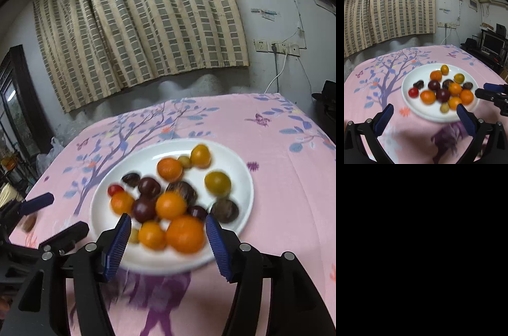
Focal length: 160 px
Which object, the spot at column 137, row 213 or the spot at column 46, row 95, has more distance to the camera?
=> The spot at column 46, row 95
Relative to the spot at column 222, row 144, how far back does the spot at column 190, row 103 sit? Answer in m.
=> 0.221 m
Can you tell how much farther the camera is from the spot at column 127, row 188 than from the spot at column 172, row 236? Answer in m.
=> 0.129 m
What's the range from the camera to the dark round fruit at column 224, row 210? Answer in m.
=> 0.181 m
